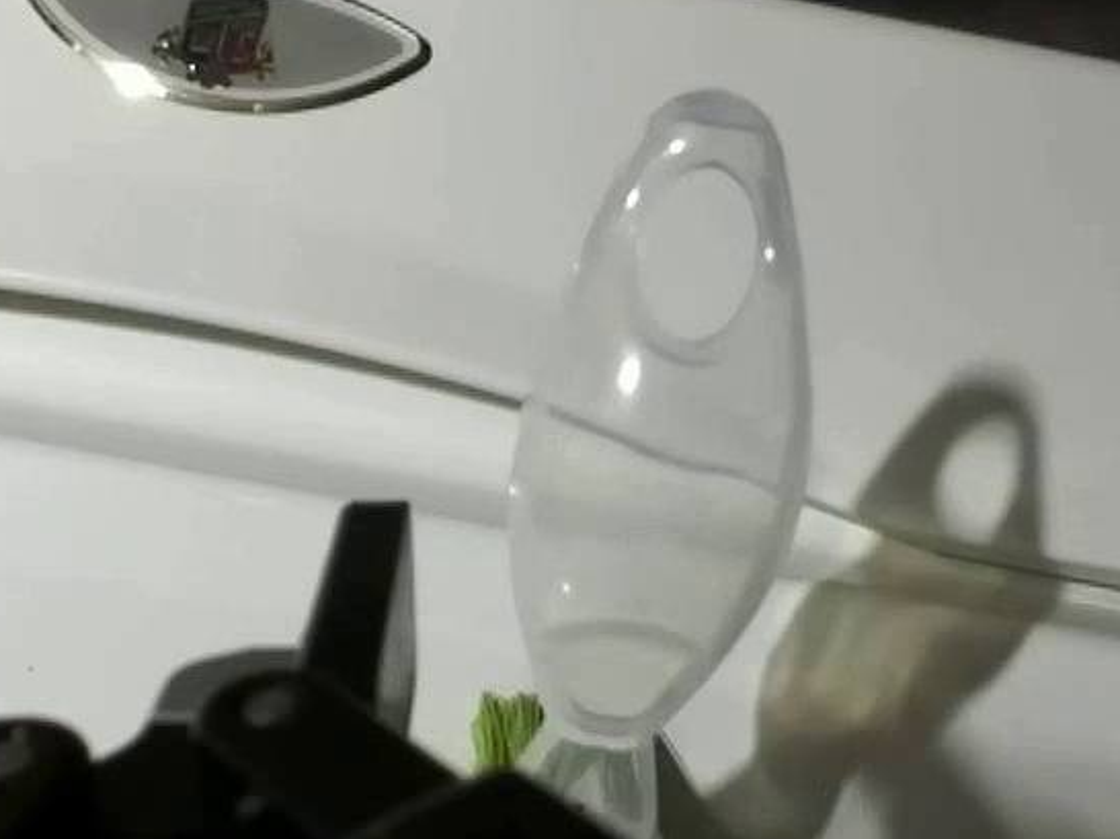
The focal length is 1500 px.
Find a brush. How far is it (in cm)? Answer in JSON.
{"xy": [661, 526], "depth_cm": 32.9}
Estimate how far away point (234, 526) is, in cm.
32.3
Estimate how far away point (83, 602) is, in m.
0.325
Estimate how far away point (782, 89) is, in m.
0.359
